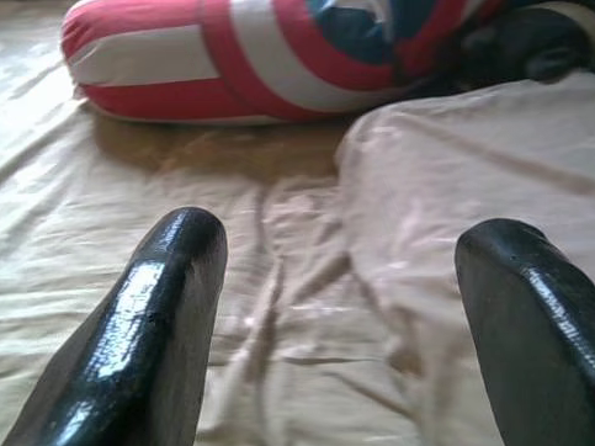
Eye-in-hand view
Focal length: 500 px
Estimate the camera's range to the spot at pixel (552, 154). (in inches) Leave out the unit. 20.5
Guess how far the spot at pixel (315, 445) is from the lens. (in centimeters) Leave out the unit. 41.3
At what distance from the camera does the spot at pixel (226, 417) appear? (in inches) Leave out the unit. 17.0
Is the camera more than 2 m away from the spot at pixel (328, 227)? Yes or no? No.
